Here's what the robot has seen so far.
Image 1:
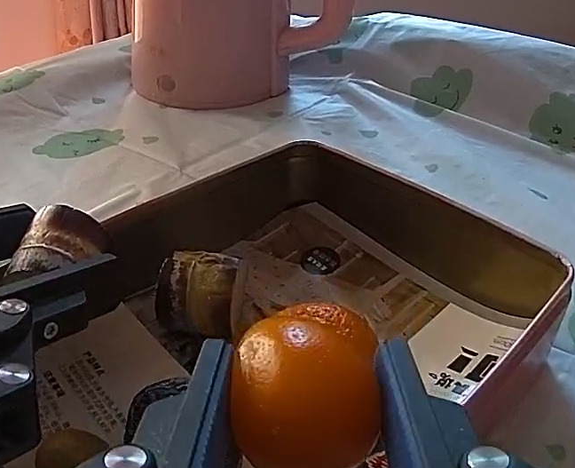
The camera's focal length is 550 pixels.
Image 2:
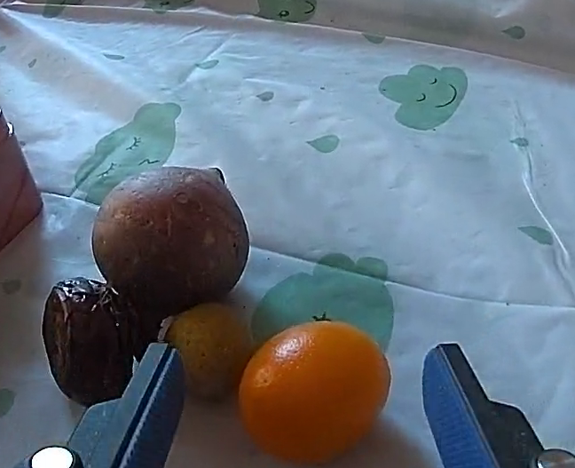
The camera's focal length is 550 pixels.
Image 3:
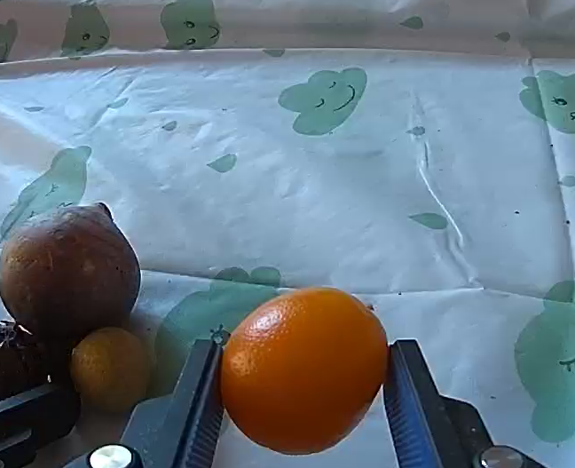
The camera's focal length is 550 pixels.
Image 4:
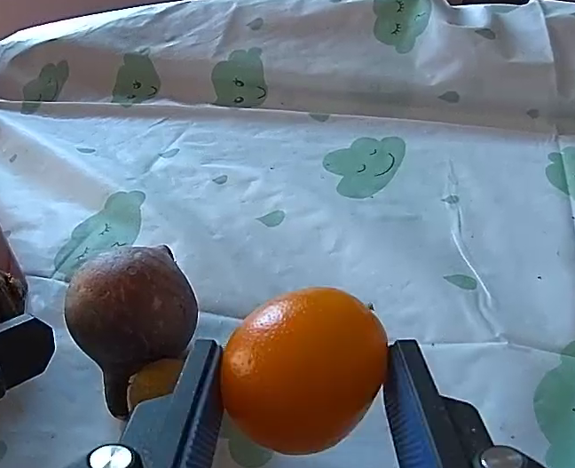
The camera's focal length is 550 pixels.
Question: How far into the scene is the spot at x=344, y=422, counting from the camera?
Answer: 10.7 centimetres

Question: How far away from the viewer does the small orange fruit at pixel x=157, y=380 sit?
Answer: 17.0 centimetres

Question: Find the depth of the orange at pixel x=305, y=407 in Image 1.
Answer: 10.2 centimetres

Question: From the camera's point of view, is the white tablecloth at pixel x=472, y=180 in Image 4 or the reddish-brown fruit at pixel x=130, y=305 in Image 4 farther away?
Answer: The white tablecloth

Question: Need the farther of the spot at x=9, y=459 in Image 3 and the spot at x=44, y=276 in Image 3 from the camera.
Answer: The spot at x=44, y=276 in Image 3

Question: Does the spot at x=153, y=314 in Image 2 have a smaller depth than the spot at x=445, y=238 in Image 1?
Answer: Yep

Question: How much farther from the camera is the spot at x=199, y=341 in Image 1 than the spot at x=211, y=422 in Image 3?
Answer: 11.1 centimetres

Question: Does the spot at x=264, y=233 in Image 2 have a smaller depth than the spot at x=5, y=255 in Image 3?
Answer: Nope

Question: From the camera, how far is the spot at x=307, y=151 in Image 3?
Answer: 24.2 centimetres

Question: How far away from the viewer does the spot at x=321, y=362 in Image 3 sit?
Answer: 10.6 centimetres

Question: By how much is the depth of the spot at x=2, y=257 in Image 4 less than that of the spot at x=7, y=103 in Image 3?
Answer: 10.4 centimetres

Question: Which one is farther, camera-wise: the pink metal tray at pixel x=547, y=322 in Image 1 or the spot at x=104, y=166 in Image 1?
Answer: The spot at x=104, y=166 in Image 1

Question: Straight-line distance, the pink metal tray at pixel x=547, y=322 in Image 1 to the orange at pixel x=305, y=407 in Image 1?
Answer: 10.6 centimetres

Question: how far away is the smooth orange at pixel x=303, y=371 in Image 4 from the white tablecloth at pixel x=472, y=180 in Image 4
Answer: 19.9 centimetres

